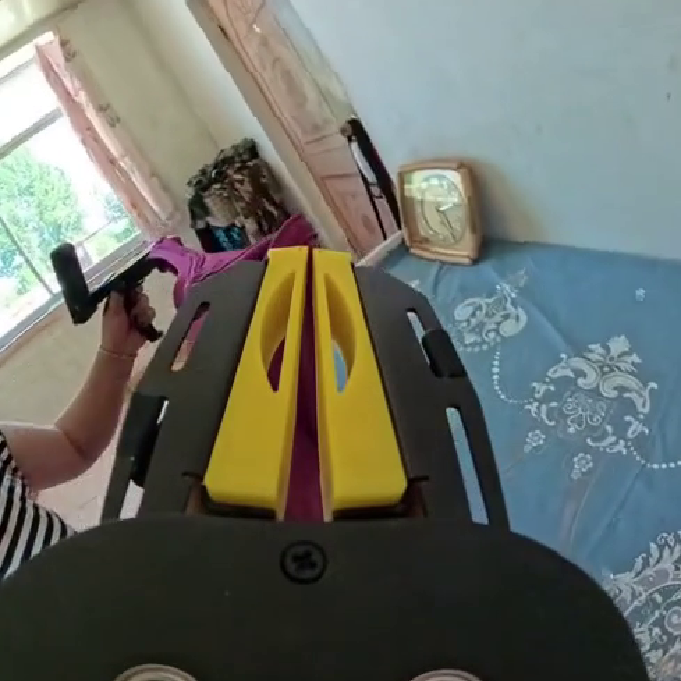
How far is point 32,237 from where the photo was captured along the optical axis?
2755 millimetres

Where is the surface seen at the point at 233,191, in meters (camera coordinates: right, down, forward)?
(-0.708, -0.978, 2.399)

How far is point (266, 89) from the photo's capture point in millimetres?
1978

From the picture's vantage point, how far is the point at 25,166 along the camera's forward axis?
2546mm

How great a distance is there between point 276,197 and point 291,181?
19.5cm

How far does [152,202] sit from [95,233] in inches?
26.71

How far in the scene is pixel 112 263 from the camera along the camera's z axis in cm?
302.7

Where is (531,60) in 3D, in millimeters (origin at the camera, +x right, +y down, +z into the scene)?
(490, -647, 735)

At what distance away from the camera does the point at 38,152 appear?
2.562 meters

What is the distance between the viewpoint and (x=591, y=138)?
77.3 centimetres

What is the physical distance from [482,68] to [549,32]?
238 mm

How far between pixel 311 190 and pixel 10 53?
9.973ft

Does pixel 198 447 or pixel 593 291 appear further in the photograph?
pixel 593 291

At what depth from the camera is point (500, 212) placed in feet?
3.973

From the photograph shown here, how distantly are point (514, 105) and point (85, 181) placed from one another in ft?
11.383

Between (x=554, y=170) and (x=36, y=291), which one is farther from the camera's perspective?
(x=36, y=291)

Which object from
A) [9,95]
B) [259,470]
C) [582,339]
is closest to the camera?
[259,470]

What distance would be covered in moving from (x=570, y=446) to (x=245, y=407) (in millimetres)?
766

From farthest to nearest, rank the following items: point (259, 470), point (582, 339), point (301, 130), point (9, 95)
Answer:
point (9, 95) → point (301, 130) → point (582, 339) → point (259, 470)

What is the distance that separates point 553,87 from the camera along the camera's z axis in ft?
2.448

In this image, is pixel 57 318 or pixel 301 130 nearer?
pixel 301 130

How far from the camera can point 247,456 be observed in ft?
0.226

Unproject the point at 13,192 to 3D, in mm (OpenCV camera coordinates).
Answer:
(-2951, -1202, 2563)
